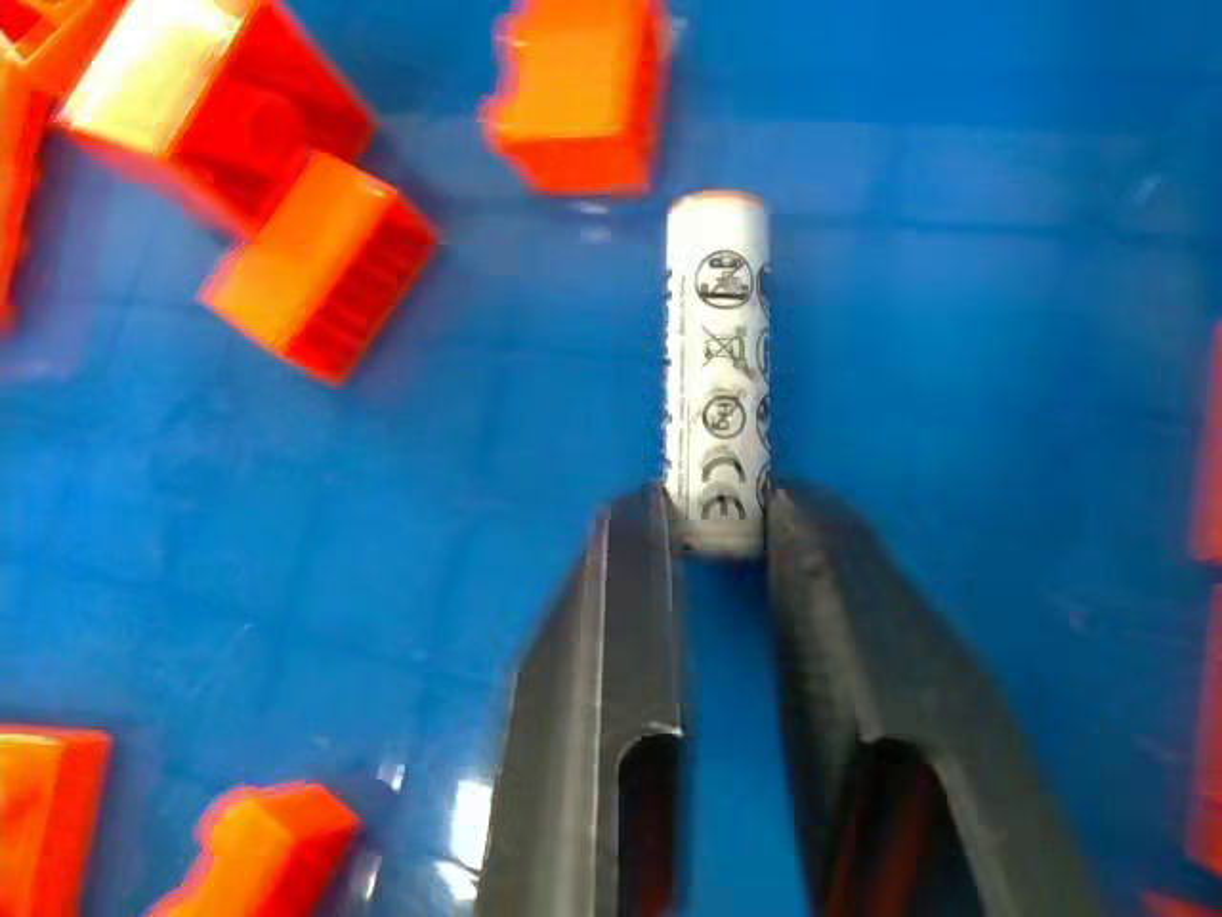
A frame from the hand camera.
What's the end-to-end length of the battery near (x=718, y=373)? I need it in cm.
Around 4.8 centimetres
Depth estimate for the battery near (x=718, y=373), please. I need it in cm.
Around 9.7 centimetres
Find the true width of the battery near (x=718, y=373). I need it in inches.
Around 0.5 inches
